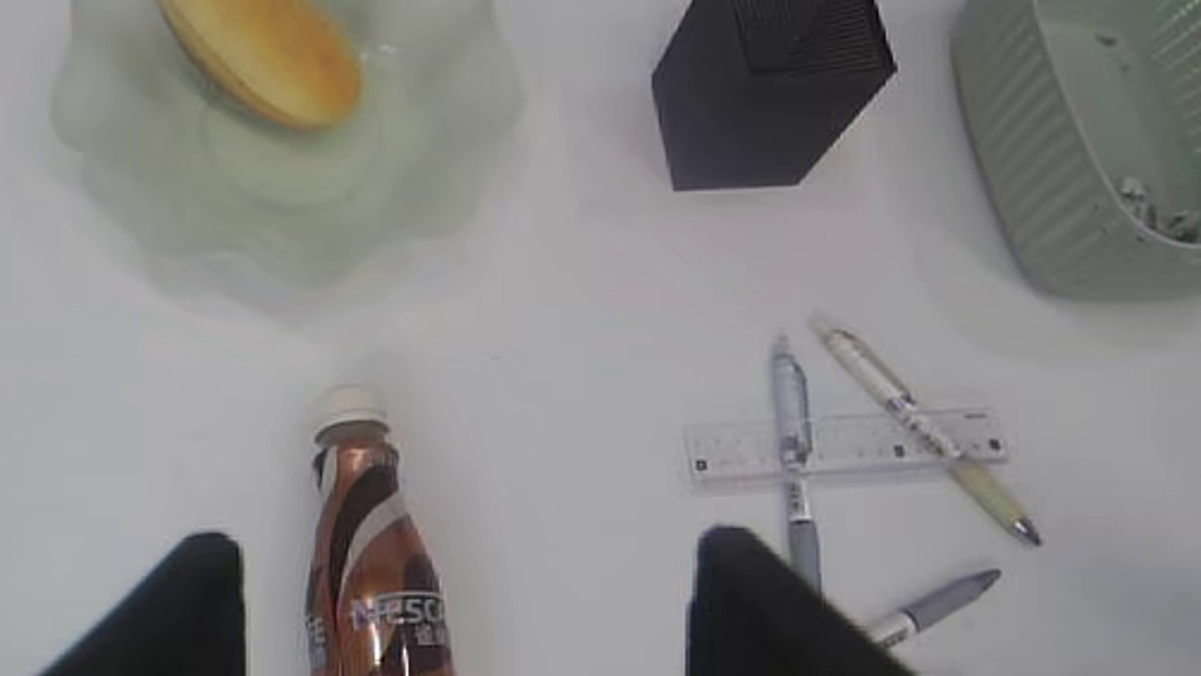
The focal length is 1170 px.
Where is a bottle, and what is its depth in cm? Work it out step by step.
Location: (380, 607)
Opposite edges: (306, 600), (439, 586)
Apparent span = √((439 − 306)² + (600 − 586)²) = 134 px
True span ≈ 5.4 cm
Distance from the camera = focal length × true span ÷ apparent span = 1170 × 5.4 ÷ 134 = 47.1 cm
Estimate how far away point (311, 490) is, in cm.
53.6
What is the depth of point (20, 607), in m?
0.500
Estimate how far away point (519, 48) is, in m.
0.649
